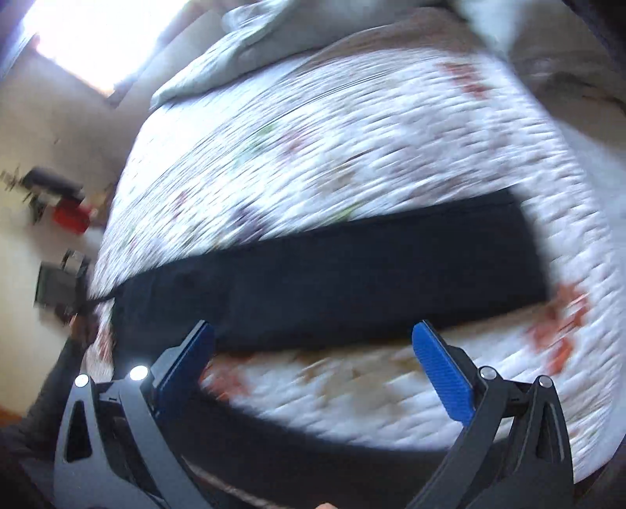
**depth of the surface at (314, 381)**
Approximately 20.4cm.

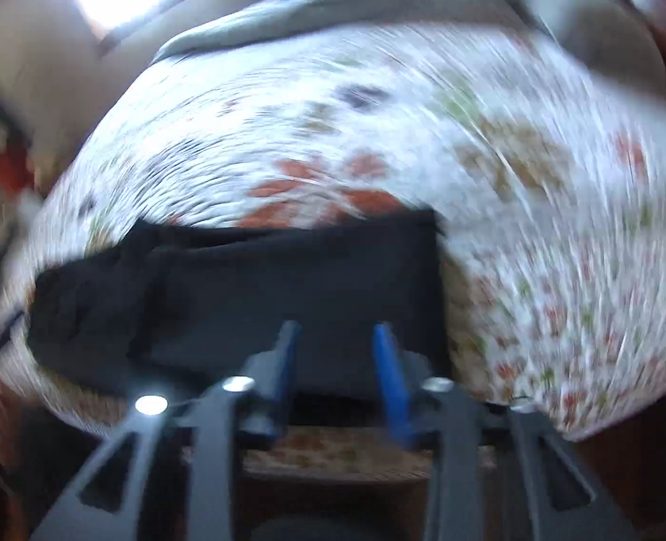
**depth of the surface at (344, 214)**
Approximately 26.8cm.

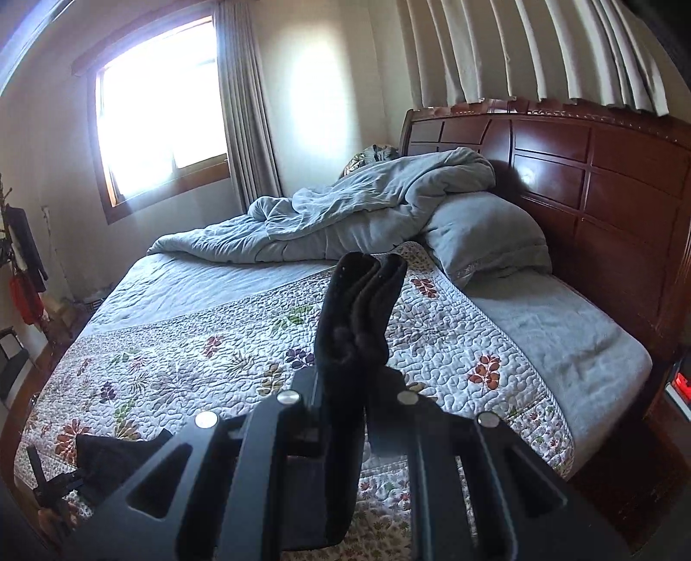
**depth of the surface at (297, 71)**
Approximately 162.2cm.

